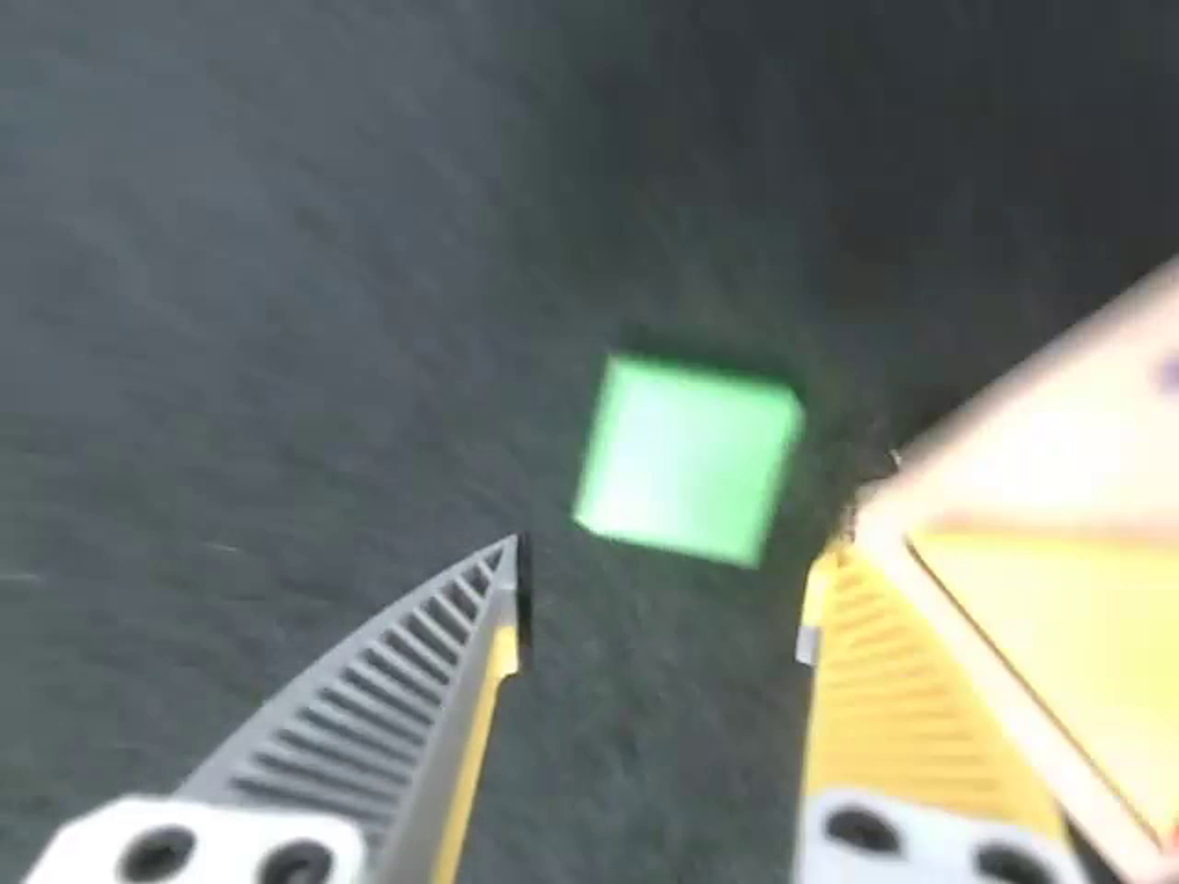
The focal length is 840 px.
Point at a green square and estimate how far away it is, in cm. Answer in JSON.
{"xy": [686, 457], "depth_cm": 16.2}
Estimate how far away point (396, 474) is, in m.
0.170
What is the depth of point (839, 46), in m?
0.141
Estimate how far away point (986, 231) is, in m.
0.152
